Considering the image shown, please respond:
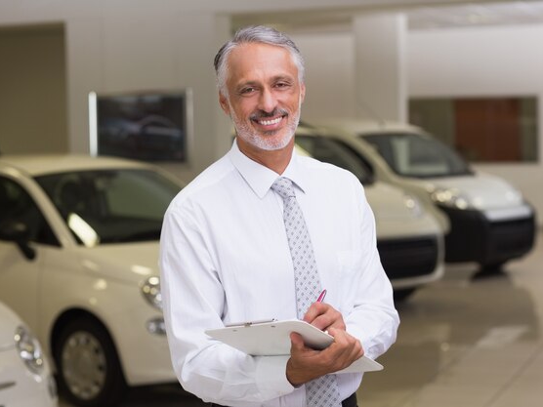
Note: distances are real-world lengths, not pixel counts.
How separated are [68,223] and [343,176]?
5987mm

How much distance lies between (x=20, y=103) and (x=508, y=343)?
861 centimetres

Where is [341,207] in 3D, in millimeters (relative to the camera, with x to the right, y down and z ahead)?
(161, 9, 3583)

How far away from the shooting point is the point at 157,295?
8.54m

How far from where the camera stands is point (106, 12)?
15.0 metres

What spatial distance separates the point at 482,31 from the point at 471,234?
10.5 meters

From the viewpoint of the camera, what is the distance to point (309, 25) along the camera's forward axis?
23.2m

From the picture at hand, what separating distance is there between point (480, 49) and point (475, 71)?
411mm

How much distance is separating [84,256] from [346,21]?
13.3 meters

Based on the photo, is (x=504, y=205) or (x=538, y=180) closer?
(x=504, y=205)

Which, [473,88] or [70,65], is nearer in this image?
[70,65]

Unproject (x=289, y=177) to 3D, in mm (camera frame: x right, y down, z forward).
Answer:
(41, -60, 3545)

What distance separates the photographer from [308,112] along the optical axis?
27.0 meters

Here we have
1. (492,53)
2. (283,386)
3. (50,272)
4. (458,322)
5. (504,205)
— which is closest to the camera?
(283,386)

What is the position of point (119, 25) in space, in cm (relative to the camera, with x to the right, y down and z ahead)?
(-146, -171, 1497)

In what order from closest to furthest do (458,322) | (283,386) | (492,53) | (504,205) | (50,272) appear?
(283,386) → (50,272) → (458,322) → (504,205) → (492,53)

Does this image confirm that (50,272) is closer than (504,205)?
Yes

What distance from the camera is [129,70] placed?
1504cm

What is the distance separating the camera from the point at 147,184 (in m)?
10.4

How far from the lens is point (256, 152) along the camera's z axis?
138 inches

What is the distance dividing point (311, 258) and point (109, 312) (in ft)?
17.5

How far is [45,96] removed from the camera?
18.4 metres

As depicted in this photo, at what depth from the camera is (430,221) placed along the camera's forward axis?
13868 millimetres
